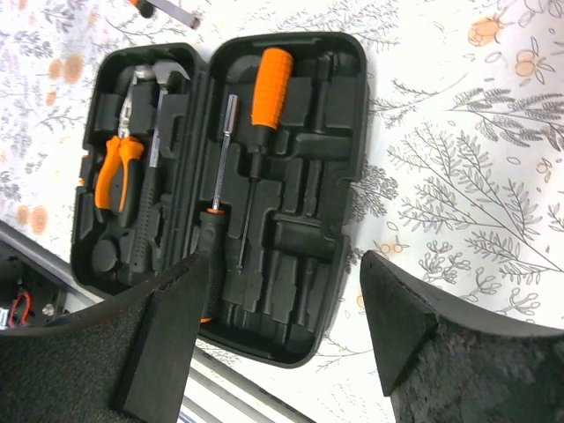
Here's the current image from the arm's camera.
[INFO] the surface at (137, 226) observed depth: 34.2 centimetres.
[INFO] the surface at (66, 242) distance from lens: 42.3 centimetres.
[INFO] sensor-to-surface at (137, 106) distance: 34.4 centimetres.
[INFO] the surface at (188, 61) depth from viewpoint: 31.9 centimetres.
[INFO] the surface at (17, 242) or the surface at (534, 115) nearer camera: The surface at (534, 115).
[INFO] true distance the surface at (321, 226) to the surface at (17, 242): 44.0 centimetres.
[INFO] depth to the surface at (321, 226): 24.7 centimetres.
